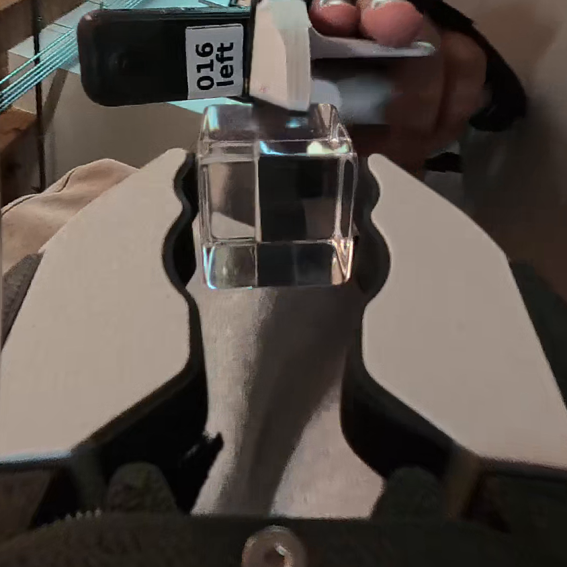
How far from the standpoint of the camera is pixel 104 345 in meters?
0.079

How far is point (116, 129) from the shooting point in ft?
14.780

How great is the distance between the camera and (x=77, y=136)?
4638mm

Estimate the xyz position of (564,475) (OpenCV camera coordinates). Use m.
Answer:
(0.032, 0.021, 0.068)

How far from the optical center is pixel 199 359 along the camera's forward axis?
7.9cm

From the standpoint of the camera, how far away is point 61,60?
4.046m

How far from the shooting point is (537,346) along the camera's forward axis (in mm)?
82

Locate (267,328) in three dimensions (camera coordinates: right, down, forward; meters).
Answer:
(-0.011, 0.019, 0.318)

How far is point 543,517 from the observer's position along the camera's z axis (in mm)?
65

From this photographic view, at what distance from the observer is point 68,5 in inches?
178.95

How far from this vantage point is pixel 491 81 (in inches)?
9.12

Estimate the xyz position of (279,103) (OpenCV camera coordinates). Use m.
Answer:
(-0.002, -0.049, 0.135)
